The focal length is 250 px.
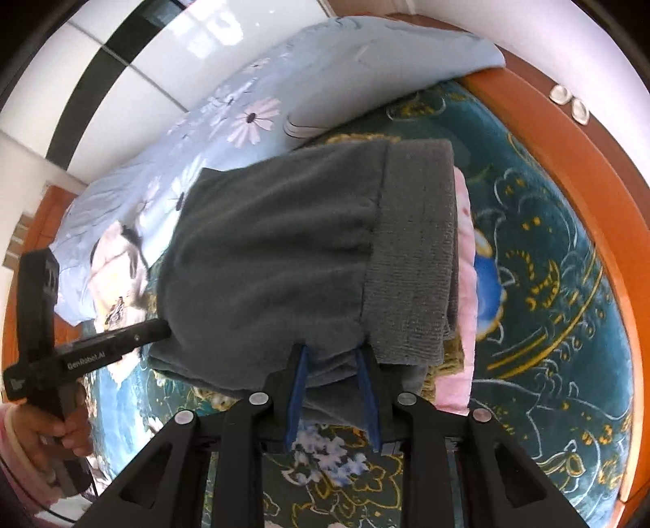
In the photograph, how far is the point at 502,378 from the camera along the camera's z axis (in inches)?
6.25

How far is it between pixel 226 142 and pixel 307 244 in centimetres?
36.0

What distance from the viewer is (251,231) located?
145 millimetres

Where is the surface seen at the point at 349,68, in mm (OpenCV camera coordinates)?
(34, -323, 275)

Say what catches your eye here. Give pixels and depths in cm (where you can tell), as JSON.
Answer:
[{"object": "grey garment", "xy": [293, 252], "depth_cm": 13.6}, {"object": "bed", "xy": [549, 284]}]

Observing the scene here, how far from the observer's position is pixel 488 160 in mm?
209

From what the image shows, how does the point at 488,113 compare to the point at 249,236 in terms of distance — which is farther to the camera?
the point at 488,113

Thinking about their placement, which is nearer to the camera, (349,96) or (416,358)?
(416,358)

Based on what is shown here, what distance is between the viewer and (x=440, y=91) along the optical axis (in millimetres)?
261

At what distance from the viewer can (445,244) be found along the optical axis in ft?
0.32

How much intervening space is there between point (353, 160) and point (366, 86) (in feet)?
0.87

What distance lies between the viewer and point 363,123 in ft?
1.00

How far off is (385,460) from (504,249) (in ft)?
0.72

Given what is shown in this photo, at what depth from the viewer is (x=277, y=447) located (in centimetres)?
6.2

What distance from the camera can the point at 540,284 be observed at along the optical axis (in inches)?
6.33

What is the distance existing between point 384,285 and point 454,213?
0.05 m

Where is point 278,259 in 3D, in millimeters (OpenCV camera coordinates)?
(-27, -12, 138)

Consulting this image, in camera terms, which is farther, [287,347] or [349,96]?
[349,96]
